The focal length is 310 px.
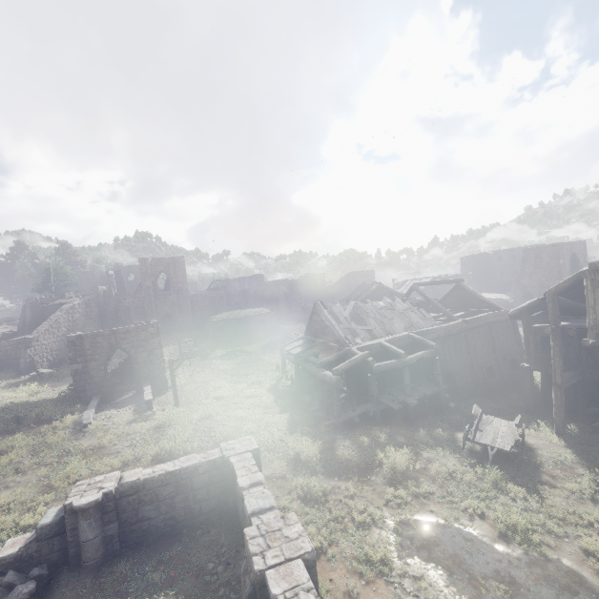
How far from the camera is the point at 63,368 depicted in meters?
30.6

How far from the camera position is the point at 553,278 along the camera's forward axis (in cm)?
3795

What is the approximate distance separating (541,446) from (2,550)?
2070cm

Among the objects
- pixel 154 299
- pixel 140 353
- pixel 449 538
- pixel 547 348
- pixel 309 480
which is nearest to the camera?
pixel 449 538

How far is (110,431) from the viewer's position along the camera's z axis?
1618 cm

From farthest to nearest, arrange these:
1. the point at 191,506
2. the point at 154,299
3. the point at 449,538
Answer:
the point at 154,299 → the point at 191,506 → the point at 449,538

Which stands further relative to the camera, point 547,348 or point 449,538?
point 547,348

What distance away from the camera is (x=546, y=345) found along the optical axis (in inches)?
734

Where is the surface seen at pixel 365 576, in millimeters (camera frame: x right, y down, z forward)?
(1861, 7799, 8523)

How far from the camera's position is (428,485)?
39.8ft

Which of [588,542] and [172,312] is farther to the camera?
[172,312]

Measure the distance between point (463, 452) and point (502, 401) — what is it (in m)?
9.08

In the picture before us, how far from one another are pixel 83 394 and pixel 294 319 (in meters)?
34.4

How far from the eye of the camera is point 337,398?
55.6ft

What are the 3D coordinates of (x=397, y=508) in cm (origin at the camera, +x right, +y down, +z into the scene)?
(355, 762, 1102)

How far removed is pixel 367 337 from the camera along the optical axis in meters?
21.2

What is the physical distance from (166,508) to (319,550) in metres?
5.22

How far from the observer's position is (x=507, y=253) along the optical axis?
53.4 m

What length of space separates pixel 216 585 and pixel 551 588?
8.96 meters

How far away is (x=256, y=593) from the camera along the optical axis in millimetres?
6291

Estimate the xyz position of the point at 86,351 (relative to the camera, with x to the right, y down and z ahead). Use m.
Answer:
(-15.43, 3.81, 22.12)

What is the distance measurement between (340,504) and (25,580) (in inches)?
377

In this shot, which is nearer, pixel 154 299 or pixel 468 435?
pixel 468 435
